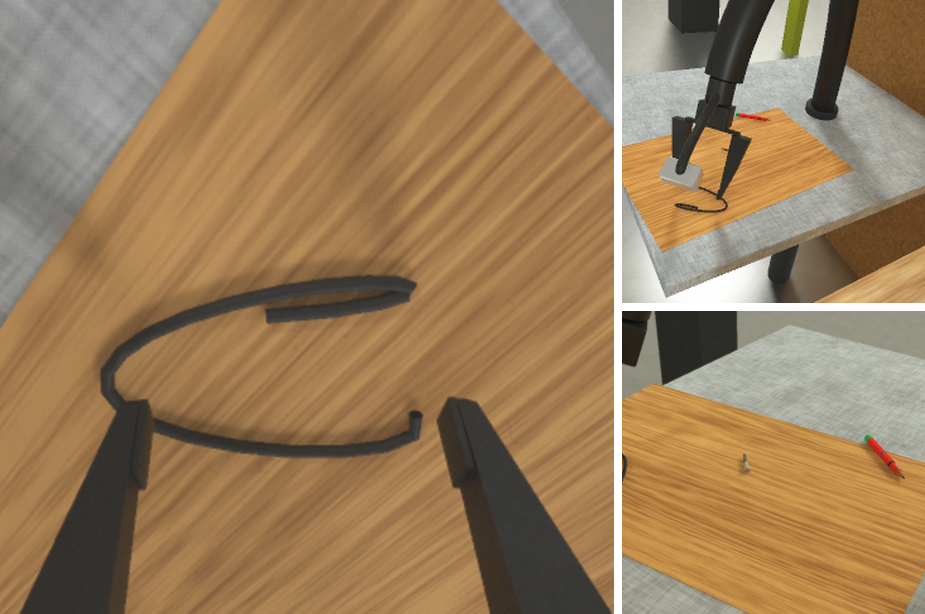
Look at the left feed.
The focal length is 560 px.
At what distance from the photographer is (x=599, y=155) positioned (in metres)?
0.149

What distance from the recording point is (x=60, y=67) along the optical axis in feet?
0.399

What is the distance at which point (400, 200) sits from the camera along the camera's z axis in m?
0.147

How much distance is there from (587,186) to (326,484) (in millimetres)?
118

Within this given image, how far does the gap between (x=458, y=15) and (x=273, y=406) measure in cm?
11.4

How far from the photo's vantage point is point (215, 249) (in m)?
0.146

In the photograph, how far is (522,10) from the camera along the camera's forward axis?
13.1 cm

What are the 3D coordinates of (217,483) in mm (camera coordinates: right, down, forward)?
(-30, 59, 186)

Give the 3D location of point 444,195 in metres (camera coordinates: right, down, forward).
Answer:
(0.034, -0.028, 0.148)

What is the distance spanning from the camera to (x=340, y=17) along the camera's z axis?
12.5cm

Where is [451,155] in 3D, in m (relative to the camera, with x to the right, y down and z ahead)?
(0.035, -0.037, 0.143)

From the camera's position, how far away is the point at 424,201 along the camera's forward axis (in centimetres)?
14.8

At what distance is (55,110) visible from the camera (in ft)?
0.412

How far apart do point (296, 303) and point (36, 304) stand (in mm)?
71

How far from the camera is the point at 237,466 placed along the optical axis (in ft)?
0.601
